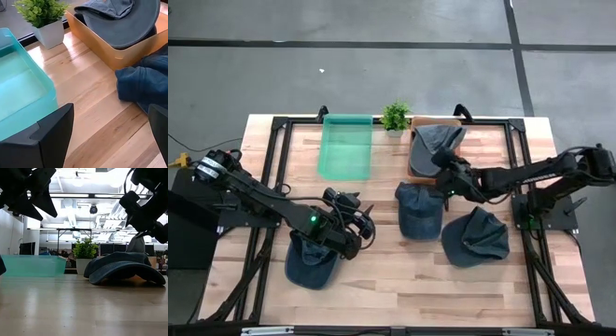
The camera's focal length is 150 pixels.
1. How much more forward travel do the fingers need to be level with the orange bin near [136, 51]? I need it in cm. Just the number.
23.0
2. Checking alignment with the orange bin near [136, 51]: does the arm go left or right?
right
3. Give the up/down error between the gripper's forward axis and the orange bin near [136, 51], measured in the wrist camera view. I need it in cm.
1.3 up
